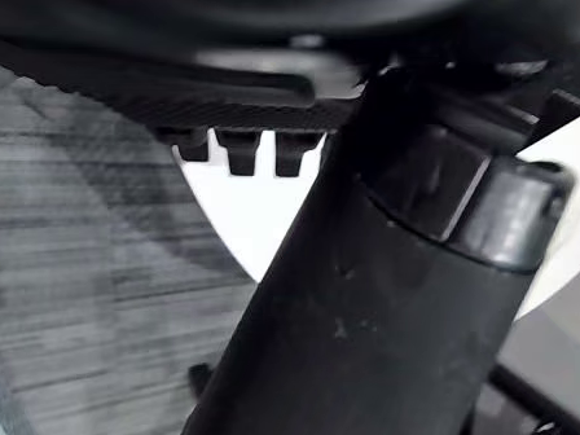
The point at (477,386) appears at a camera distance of 0.061 metres.
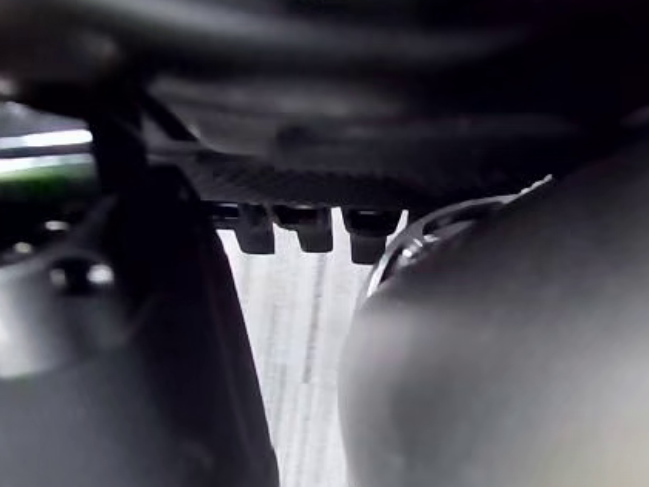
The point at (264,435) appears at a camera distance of 0.072 metres.
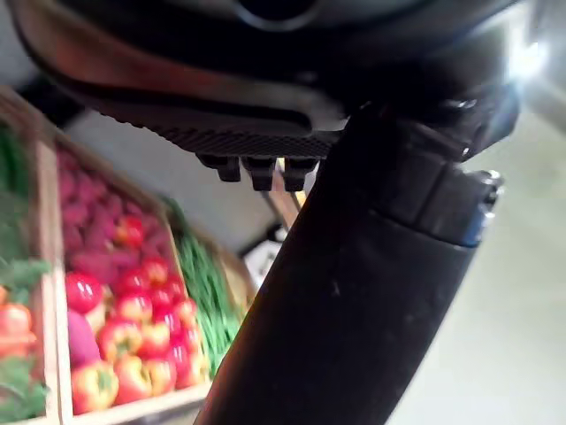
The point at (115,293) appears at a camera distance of 0.546 metres.
